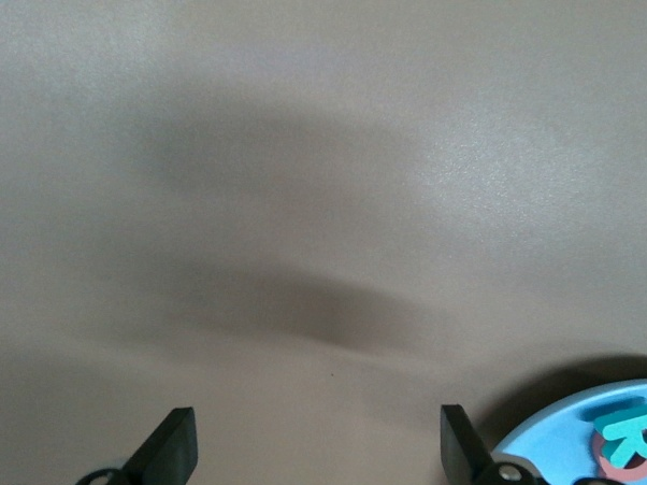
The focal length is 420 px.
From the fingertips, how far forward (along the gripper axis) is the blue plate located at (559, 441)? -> 5.0 centimeters
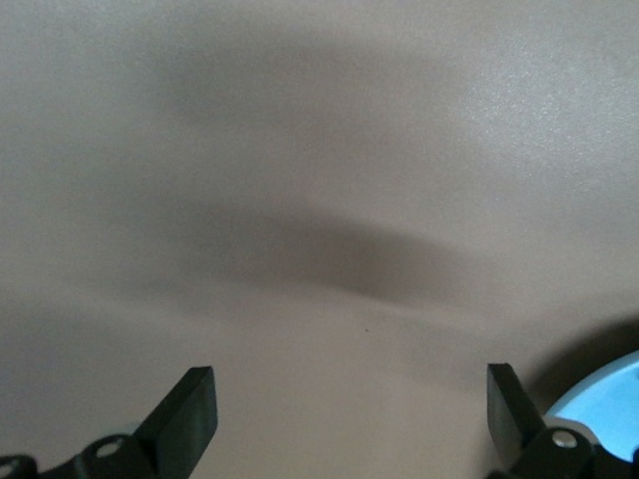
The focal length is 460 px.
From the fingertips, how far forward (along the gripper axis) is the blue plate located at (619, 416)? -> 5.2 centimeters
